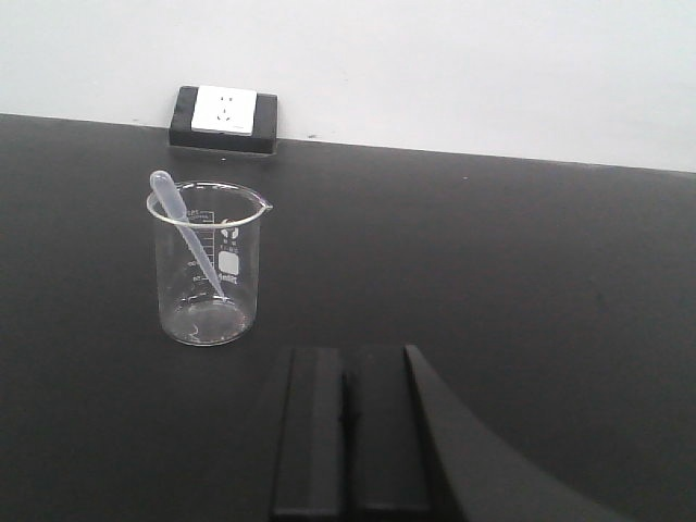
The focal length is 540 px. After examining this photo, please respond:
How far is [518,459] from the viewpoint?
0.265 feet

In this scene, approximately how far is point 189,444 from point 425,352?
174 millimetres

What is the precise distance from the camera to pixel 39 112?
2.715 feet

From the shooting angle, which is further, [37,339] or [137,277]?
[137,277]

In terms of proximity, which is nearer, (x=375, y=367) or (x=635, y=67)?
(x=375, y=367)

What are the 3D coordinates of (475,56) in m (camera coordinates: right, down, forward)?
(0.197, -0.289, 0.825)

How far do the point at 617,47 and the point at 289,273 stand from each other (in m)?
0.672

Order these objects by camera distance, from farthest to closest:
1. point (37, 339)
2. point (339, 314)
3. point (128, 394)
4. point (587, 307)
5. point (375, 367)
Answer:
point (587, 307), point (339, 314), point (37, 339), point (128, 394), point (375, 367)

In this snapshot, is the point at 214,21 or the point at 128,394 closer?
the point at 128,394

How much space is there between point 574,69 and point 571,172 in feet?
0.524

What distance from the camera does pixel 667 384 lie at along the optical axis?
38.8 centimetres

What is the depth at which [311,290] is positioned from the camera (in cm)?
45.1

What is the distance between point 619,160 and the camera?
920 mm

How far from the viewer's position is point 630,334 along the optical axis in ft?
1.451

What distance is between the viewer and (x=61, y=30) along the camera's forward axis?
778mm

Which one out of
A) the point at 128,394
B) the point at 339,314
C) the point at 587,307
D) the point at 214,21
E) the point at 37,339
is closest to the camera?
the point at 128,394

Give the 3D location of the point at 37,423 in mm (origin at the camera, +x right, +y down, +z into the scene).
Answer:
(-169, 98, 297)

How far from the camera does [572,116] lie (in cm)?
87.8

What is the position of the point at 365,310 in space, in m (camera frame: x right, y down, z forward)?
(0.015, 0.053, 0.432)

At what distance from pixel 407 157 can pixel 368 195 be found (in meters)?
0.198

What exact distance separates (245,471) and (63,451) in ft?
0.845

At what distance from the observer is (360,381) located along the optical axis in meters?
0.103

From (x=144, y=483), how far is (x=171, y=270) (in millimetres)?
129
